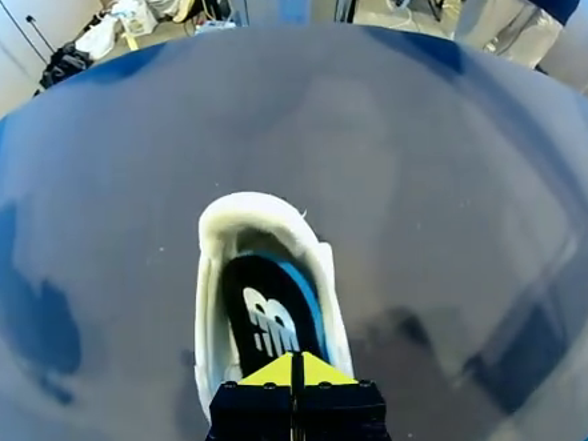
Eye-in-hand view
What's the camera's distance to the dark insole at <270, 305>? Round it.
around 13 cm

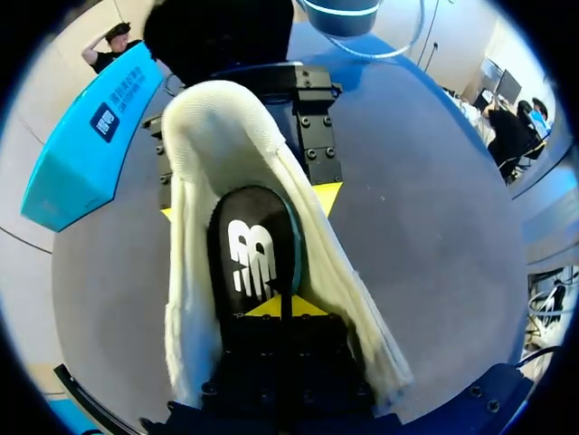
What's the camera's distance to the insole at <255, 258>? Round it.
around 10 cm

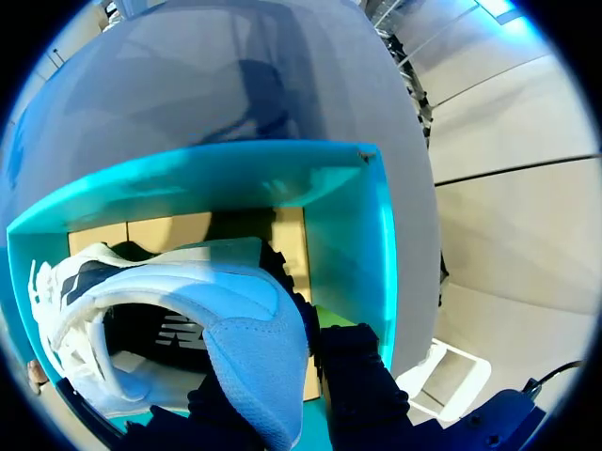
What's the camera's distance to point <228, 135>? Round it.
around 20 cm

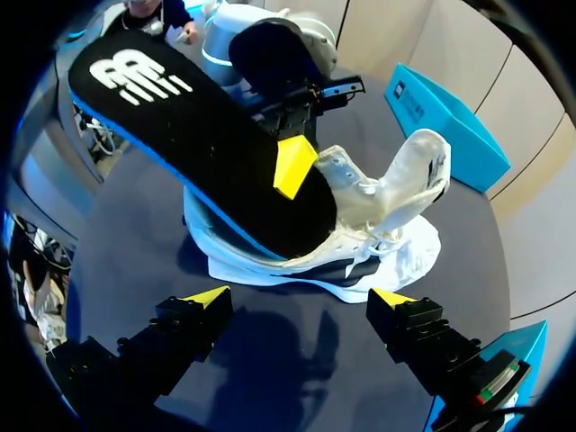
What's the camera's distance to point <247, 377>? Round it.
around 15 cm

